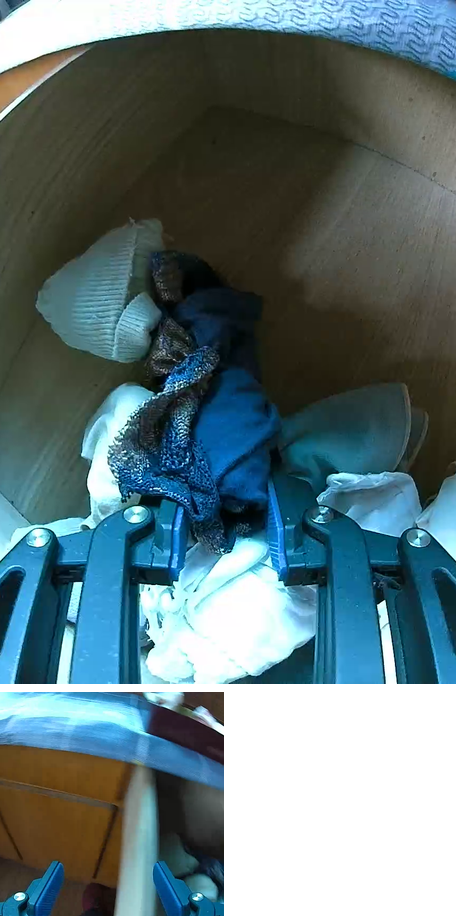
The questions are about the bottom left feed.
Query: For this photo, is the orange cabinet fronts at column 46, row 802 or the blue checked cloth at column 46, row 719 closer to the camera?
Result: The blue checked cloth sits closer.
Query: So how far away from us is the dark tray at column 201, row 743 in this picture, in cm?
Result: 24.2 cm from the camera.
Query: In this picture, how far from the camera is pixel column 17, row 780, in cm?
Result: Approximately 34.0 cm.
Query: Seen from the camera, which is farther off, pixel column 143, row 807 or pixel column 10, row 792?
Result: I think pixel column 10, row 792.
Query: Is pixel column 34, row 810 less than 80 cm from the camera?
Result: yes
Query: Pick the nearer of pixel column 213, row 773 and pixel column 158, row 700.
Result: It's pixel column 213, row 773.
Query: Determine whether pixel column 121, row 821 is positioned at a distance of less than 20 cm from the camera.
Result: no
